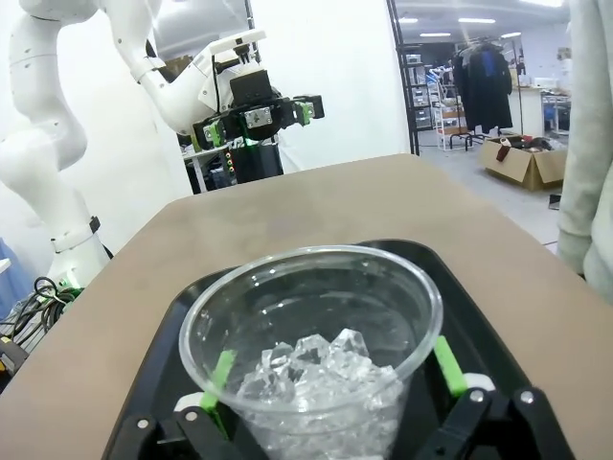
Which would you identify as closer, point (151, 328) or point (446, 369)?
point (446, 369)

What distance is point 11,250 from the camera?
173.4 centimetres

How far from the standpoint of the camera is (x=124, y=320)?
33.5cm

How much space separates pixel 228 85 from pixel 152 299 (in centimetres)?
29.9

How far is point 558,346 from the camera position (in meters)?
0.170

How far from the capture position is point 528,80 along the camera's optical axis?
14.115ft

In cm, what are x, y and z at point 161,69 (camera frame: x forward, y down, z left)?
(52.5, -29.8, 24.1)

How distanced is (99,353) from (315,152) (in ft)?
7.275

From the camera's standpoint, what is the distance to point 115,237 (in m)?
1.728

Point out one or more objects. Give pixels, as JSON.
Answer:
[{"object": "cup", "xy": [311, 327]}]

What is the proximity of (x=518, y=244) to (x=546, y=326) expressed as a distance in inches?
4.66

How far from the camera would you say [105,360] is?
27.3 cm

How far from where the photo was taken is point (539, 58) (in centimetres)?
406.5

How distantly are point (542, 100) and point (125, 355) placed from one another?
5.657m

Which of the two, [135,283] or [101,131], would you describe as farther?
[101,131]

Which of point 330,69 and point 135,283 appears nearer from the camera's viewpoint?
point 135,283

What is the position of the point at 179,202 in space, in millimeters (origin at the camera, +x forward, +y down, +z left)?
(772, -89, 278)

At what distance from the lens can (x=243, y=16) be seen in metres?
4.369
